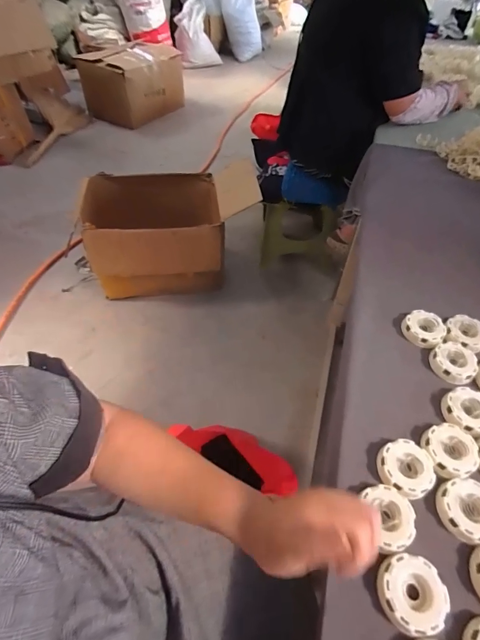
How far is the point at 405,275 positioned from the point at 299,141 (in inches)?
32.00

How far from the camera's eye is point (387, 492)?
0.431m

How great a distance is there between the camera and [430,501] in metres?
0.441

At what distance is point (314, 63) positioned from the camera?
1.156 metres

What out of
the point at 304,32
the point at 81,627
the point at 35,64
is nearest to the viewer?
the point at 81,627

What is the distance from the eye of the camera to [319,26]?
107.5 centimetres

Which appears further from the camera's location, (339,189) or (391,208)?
(339,189)

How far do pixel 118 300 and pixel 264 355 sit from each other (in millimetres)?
666

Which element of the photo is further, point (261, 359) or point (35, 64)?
point (35, 64)

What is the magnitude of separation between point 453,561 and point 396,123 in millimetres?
1181

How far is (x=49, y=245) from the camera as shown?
73.05 inches

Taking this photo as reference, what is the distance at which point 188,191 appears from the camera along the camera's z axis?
152.2 centimetres

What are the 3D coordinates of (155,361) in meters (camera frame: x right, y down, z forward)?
(-0.307, 0.146, 1.318)

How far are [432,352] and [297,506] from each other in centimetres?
39.4

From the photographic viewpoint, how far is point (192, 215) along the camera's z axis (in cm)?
152.7

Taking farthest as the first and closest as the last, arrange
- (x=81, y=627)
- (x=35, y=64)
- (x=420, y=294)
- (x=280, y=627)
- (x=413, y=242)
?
(x=35, y=64) > (x=413, y=242) > (x=420, y=294) > (x=280, y=627) > (x=81, y=627)

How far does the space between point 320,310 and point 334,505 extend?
1322 mm

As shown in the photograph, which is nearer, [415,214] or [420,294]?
[420,294]

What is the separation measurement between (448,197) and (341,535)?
913mm

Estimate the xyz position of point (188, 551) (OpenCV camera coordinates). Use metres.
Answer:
(-0.068, 0.304, 0.492)

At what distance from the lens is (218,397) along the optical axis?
1259 millimetres

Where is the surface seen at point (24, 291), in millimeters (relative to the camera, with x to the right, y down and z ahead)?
(-952, -133, 1606)

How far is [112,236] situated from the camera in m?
1.293
